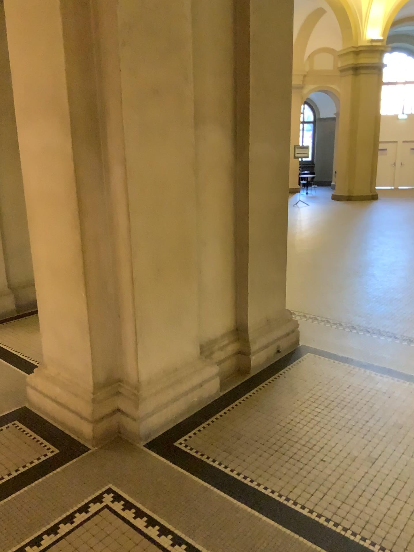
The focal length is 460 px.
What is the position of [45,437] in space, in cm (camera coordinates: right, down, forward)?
(-93, 97, 264)

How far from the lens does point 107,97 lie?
2.29 metres

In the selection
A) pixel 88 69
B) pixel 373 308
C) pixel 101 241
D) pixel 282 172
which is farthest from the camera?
pixel 373 308

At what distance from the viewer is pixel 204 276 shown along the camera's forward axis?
307 cm

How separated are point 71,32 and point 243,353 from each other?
232 cm

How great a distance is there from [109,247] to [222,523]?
146cm

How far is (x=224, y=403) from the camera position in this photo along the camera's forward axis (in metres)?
2.98

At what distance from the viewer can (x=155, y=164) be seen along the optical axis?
2484 mm

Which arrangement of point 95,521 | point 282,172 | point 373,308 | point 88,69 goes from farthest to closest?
point 373,308 > point 282,172 > point 88,69 > point 95,521

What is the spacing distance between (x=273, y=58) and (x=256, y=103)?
0.37 meters

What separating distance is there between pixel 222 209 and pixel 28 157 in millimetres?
1275

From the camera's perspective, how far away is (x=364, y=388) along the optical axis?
10.2ft

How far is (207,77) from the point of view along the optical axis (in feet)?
9.25

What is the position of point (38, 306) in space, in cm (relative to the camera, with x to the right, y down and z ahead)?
(-103, 22, 280)

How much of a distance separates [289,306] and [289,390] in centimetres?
179

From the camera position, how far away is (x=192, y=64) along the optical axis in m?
2.64

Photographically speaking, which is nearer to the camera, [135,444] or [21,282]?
[135,444]

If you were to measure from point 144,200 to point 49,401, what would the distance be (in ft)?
4.61

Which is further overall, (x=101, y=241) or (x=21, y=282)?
(x=21, y=282)

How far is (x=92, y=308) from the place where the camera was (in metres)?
2.52

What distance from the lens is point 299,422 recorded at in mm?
2738

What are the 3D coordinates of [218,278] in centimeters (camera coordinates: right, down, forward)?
(8, 6, 320)

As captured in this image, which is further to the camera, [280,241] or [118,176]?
[280,241]
